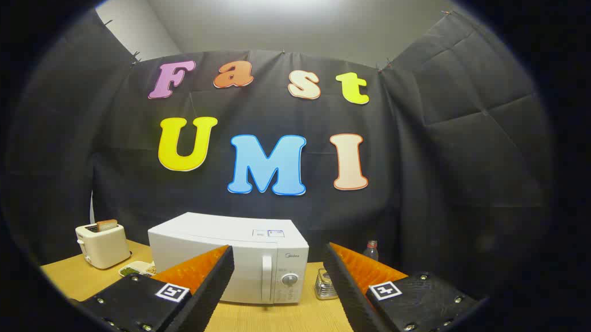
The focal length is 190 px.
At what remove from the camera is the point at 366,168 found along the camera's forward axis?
82.2 centimetres

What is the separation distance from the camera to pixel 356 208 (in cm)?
77.4

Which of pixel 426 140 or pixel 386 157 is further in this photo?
pixel 386 157

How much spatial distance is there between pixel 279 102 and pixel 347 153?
0.434 m

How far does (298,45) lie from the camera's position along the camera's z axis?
1.335m

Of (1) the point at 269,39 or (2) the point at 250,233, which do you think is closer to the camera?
(2) the point at 250,233

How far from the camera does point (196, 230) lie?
383 millimetres

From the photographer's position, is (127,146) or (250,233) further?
(127,146)

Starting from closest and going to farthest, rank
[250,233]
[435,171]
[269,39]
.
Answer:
1. [250,233]
2. [435,171]
3. [269,39]

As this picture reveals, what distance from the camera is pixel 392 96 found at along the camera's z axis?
0.898m

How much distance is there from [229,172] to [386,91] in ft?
3.331

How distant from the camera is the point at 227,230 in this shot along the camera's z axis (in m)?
0.418

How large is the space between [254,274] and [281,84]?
96.6cm

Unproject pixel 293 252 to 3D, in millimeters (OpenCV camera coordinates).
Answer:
(-2, 208, 355)

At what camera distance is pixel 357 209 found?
2.534ft

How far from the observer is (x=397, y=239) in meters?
0.727

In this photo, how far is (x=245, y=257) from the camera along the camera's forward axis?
339 millimetres

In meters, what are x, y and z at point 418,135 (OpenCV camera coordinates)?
(0.576, -0.168, 0.730)

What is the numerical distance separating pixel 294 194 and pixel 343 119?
481 millimetres

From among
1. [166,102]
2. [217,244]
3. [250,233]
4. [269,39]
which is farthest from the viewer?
[269,39]

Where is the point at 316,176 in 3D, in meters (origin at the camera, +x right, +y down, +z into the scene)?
(0.093, 0.052, 0.815)

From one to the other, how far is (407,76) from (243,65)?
3.040ft

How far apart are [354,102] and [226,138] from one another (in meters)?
0.693
